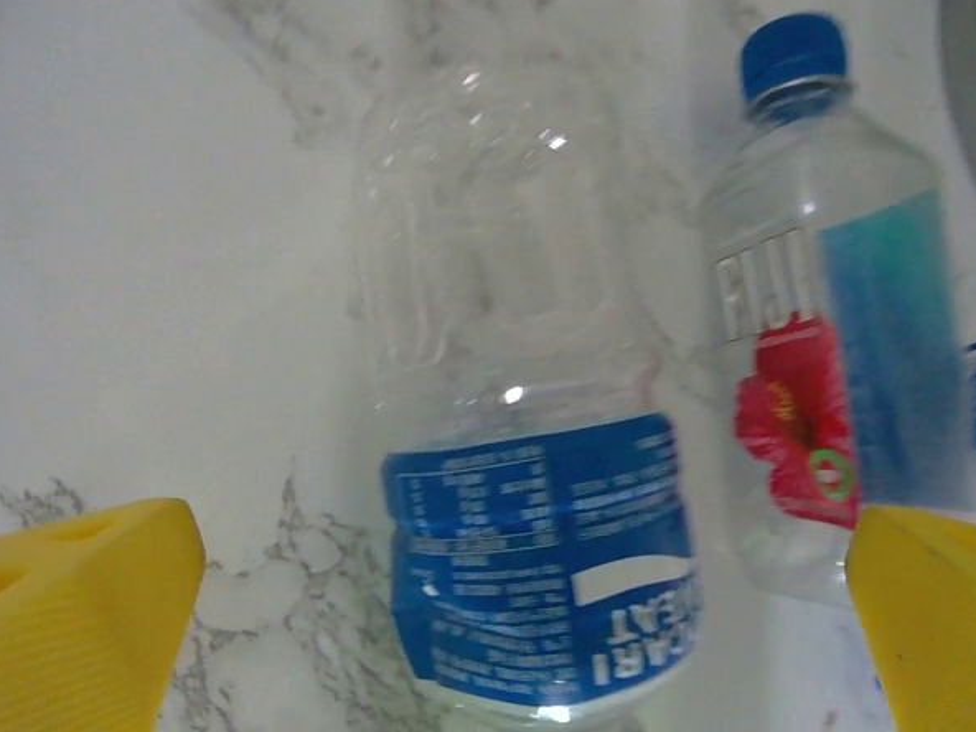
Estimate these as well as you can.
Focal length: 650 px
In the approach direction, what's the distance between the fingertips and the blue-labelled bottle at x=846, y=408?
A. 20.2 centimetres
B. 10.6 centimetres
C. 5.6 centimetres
C
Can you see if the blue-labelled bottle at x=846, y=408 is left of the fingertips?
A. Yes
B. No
B
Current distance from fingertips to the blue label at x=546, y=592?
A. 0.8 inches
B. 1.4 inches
A
